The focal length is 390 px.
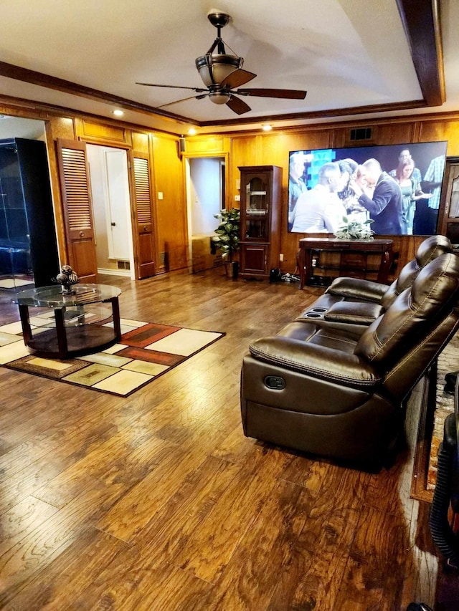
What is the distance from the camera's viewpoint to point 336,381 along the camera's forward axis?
179cm

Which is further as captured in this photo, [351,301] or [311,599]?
[351,301]

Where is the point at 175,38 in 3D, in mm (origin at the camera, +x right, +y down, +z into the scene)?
(-442, -2182, 3213)

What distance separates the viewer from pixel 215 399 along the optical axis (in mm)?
2680

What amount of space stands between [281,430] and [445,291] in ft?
3.30

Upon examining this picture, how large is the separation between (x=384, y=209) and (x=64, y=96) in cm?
458

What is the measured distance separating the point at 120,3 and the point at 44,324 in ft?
10.3

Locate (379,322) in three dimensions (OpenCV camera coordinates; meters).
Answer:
(0.74, 0.09, 1.95)

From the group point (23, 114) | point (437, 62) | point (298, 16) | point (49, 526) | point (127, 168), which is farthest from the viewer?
point (127, 168)

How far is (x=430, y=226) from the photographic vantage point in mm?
5711

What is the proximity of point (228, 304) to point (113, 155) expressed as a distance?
354cm

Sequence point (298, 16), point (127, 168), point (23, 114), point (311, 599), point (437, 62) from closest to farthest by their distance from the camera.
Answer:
1. point (311, 599)
2. point (298, 16)
3. point (437, 62)
4. point (23, 114)
5. point (127, 168)

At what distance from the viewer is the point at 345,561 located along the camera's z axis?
1459mm

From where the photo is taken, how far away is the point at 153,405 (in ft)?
8.52

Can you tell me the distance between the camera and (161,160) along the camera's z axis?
22.9 feet

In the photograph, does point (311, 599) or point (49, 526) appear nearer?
point (311, 599)

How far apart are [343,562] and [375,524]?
25 cm

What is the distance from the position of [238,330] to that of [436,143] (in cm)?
405

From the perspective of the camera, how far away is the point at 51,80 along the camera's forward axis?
4086 millimetres

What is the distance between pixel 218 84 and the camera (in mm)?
3258

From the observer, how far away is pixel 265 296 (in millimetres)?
5555

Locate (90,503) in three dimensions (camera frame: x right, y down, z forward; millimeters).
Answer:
(-620, 880, 1752)

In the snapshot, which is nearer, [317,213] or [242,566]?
[242,566]
